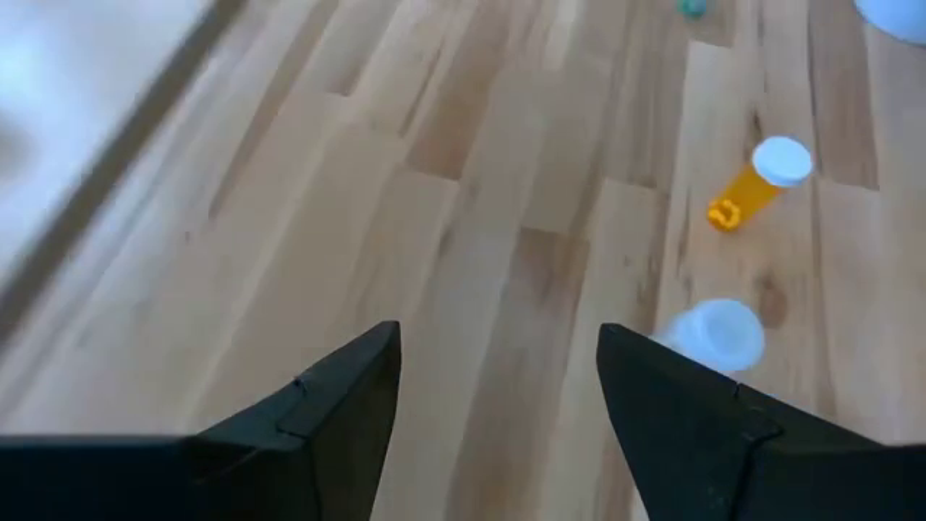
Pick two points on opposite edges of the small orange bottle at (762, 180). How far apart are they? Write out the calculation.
Actual size ≈ 6.4 cm
Edge pixels: (716, 227), (800, 143)
Apparent size = √((800 − 716)² + (227 − 143)²) = 119 px
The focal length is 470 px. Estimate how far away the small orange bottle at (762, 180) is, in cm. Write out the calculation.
Distance from the camera = focal length × actual size ÷ apparent size = 470 × 6.4 ÷ 119 = 25.3 cm
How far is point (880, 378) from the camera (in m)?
0.254
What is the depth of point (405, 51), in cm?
34.1
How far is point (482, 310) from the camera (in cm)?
26.4
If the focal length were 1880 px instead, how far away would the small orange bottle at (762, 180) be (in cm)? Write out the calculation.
Distance from the camera = focal length × actual size ÷ apparent size = 1880 × 6.4 ÷ 119 = 101.1 cm
